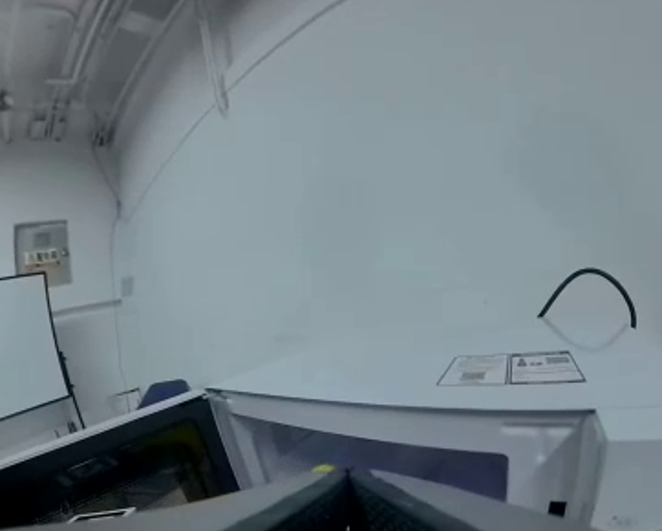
Along the camera's viewing axis, the spot at pixel (192,339) is 130.3 centimeters out.
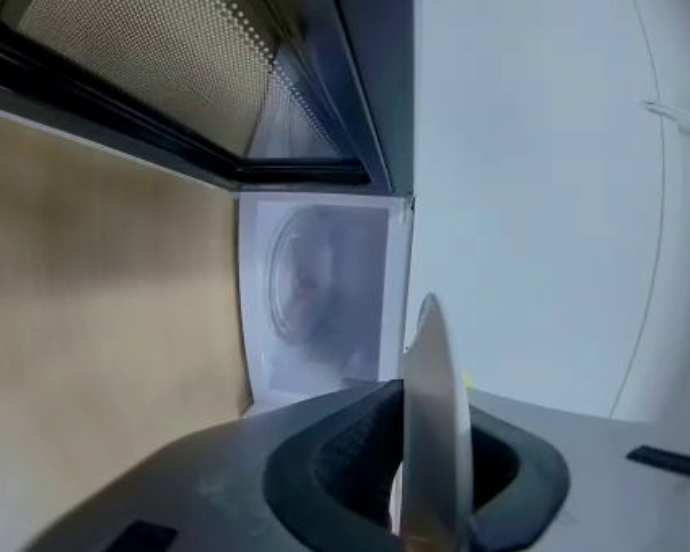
Along the camera's viewing axis, the spot at pixel (386,56) is 6.1 centimeters out.
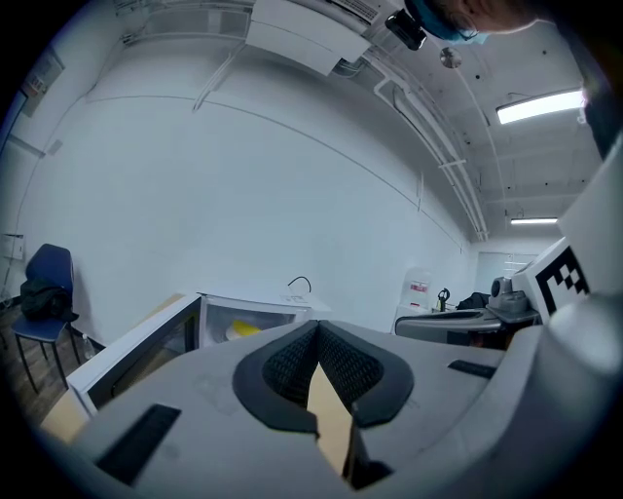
Along the camera's viewing axis, the spot at pixel (410,166) is 156.3 centimeters out.
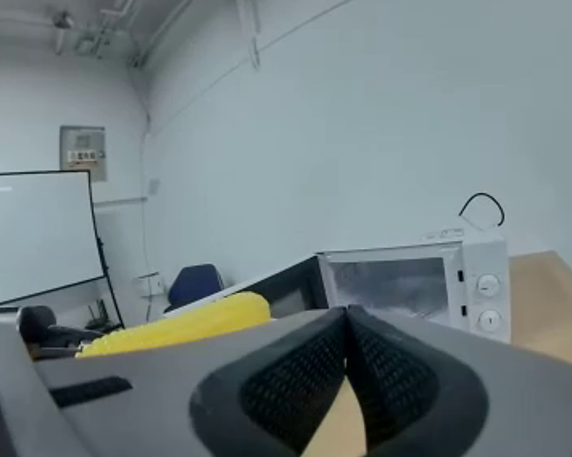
Along the camera's viewing axis, the spot at pixel (282,0) is 105.9 centimeters out.
